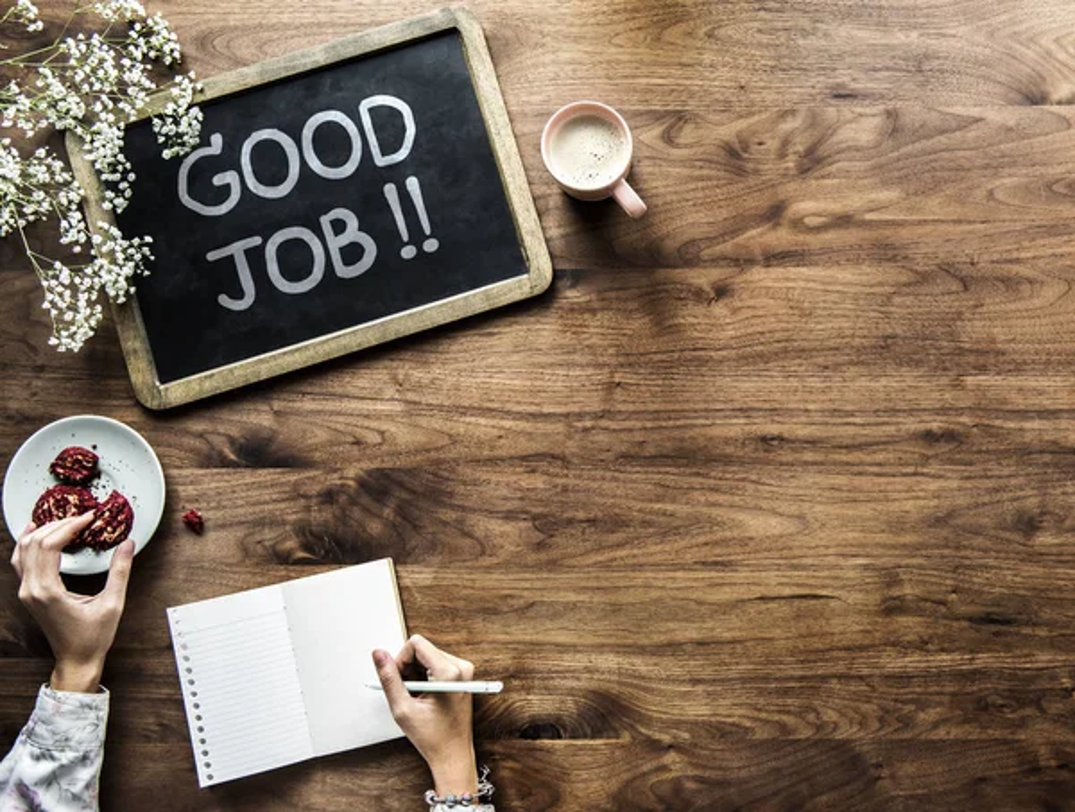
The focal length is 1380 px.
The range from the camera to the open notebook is 1.40 m.
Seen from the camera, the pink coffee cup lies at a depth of 1.39 m.
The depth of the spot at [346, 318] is 1.42 m.
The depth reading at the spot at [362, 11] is 1.43 m.
